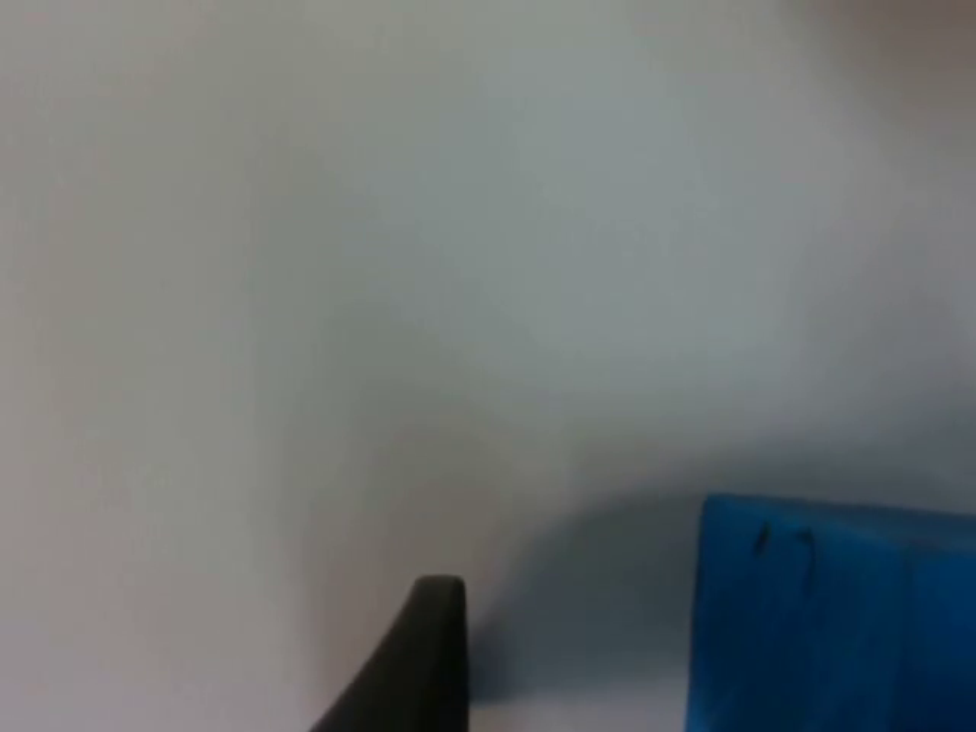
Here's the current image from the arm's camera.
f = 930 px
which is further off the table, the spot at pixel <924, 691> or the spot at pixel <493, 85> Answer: The spot at pixel <924, 691>.
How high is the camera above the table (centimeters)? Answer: 13.0 cm.
